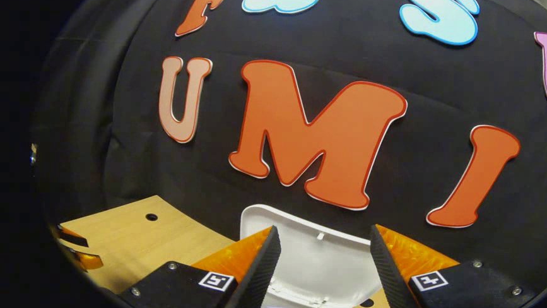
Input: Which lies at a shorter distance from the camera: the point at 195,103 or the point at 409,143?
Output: the point at 409,143
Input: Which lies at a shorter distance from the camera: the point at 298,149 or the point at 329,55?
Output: the point at 329,55
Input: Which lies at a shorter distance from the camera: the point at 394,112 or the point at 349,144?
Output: the point at 394,112
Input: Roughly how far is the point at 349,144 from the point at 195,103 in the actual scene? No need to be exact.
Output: about 39 centimetres
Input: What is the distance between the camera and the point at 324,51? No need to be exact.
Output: about 31 centimetres
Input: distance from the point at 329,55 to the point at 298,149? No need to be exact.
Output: about 20 centimetres
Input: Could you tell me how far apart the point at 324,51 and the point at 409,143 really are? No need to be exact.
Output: about 24 centimetres
